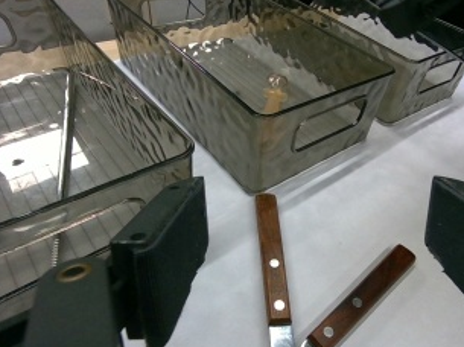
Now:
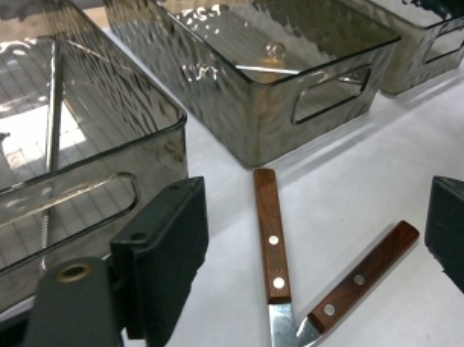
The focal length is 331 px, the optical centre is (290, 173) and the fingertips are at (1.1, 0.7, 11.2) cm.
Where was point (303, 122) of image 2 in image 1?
[303, 150]
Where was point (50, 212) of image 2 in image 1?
[61, 235]
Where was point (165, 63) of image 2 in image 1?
[172, 94]
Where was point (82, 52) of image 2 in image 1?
[96, 83]
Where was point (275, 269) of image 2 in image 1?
[276, 291]
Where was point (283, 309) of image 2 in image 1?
[284, 331]
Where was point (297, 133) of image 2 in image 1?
[297, 160]
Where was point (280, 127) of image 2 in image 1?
[281, 154]
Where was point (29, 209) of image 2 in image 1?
[42, 233]
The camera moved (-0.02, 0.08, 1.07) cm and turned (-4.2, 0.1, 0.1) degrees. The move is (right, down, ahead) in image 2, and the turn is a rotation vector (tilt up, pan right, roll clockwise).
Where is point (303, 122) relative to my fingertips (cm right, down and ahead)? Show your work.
Same point in image 1: (303, 150)
Lens distortion: small
Corrected for the turn = (303, 150) rotated by (4.2, -0.1, -0.1) degrees = (302, 125)
Disparity in y = 125 - 122 = 3 px, too small to triangulate
Depth ≈ 24.9 cm
Right of the camera = (x - centre x) · depth / focal length = (303 - 290) · 24.9 / 331 = 1.0 cm
Down from the camera = (y - centre y) · depth / focal length = (122 - 173) · 24.9 / 331 = -3.8 cm
Offset = (right, down, depth) - fingertips = (1.0, -3.8, 24.9) - (1.1, 0.7, 11.2) = (-0.1, -4.5, 13.7) cm
If I closed now, would that point be between the fingertips? no
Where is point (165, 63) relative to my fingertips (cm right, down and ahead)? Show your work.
Same point in image 1: (172, 94)
Lens distortion: small
Corrected for the turn = (172, 94) rotated by (4.2, -0.1, -0.1) degrees = (169, 68)
Disparity in y = 68 - 63 = 5 px, too small to triangulate
Depth ≈ 27.8 cm
Right of the camera = (x - centre x) · depth / focal length = (165 - 290) · 27.8 / 331 = -10.5 cm
Down from the camera = (y - centre y) · depth / focal length = (63 - 173) · 27.8 / 331 = -9.2 cm
Offset = (right, down, depth) - fingertips = (-10.5, -9.2, 27.8) - (1.1, 0.7, 11.2) = (-11.6, -9.9, 16.6) cm
If I closed now, would that point be between the fingertips? no
